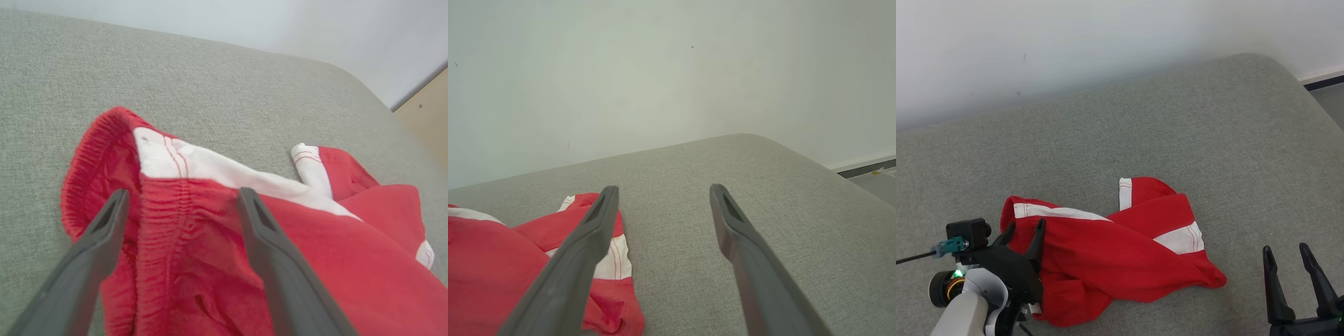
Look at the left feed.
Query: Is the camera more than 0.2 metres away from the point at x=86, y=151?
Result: Nope.
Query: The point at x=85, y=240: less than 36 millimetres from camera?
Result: Nope.
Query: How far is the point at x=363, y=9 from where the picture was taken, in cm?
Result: About 71.3 centimetres.
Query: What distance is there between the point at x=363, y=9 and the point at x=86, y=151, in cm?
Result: About 80.2 centimetres.
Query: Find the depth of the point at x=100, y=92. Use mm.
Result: About 194 millimetres.
